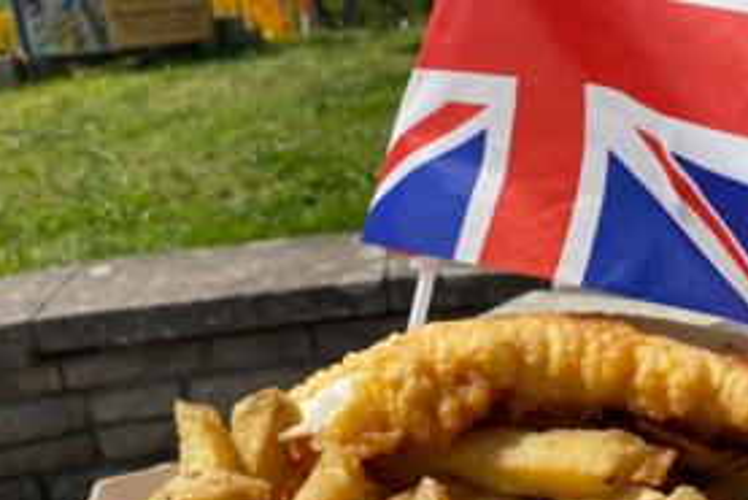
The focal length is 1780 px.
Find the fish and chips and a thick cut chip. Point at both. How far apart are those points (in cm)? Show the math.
Fish and chips: pixel (492, 493), depth ≈ 54.2 cm
Thick cut chip: pixel (546, 463), depth ≈ 52.3 cm
Difference across the image ≈ 2.0 cm
Depth difference = 54.2 - 52.3 = 1.9 cm
Total distance = sqrt(difference across the image^2 + depth difference^2) = sqrt(2.0^2 + 1.9^2) = 2.8 cm
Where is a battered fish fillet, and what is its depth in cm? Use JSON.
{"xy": [611, 379], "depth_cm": 54.2}
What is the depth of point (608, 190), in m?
0.59
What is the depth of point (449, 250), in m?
0.60
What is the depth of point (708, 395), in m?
0.54
